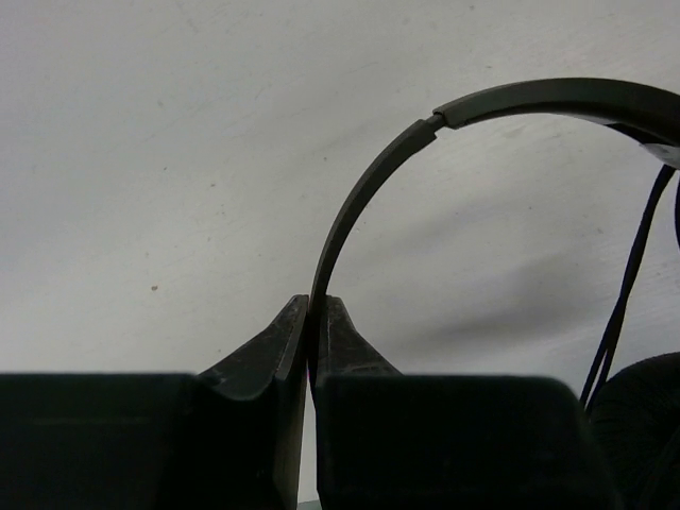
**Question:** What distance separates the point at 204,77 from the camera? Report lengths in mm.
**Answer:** 321 mm

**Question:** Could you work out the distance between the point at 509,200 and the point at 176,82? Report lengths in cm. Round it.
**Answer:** 27 cm

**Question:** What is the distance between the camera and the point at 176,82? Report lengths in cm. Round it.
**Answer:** 33 cm

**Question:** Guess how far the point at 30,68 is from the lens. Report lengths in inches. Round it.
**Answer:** 15 in

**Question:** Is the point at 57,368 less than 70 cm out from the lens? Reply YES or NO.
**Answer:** YES

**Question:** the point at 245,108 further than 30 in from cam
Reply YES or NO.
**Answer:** NO

